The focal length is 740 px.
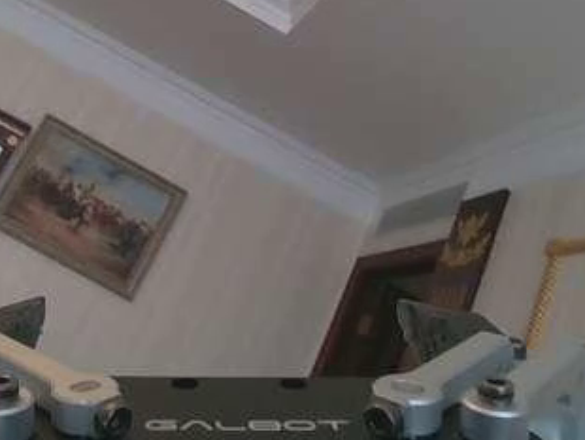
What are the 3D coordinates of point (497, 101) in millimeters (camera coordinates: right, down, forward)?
(748, -446, 2832)

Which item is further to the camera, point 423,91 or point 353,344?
point 353,344

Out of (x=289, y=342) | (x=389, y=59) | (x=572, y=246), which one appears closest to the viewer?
(x=572, y=246)

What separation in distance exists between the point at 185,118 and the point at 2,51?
966mm

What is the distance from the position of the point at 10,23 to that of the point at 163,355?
1.78 metres

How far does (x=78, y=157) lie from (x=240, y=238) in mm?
894

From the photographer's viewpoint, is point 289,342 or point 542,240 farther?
point 289,342

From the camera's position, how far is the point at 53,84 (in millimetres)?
3485

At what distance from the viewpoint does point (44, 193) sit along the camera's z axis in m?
3.40

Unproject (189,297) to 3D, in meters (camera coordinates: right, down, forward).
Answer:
(-0.498, 0.368, 3.583)

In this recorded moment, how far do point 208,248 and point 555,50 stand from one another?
186.7cm

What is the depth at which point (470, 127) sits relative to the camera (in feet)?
10.11

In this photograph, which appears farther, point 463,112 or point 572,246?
point 463,112

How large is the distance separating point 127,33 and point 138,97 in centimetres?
34.1

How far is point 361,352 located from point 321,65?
1414 millimetres

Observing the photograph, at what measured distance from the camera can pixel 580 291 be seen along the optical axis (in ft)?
7.52

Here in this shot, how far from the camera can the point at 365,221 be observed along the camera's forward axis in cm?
395.9

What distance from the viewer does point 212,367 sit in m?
3.54

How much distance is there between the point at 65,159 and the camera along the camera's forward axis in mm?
3452

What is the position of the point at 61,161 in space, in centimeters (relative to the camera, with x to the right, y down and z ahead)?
(-110.8, -27.8, 344.6)

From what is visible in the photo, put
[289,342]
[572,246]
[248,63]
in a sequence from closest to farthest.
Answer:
[572,246]
[248,63]
[289,342]

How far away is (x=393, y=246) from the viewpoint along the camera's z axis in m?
3.60

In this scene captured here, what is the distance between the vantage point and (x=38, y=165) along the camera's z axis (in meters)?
3.40
